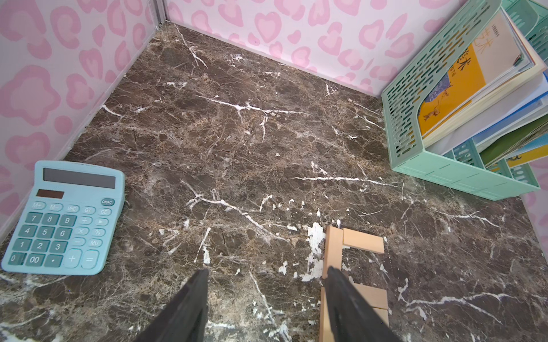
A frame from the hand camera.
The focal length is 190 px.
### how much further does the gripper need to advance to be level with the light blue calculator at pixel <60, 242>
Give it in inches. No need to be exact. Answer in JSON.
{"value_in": 5}

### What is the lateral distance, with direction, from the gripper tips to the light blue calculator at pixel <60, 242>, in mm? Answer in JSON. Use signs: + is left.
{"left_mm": 285}

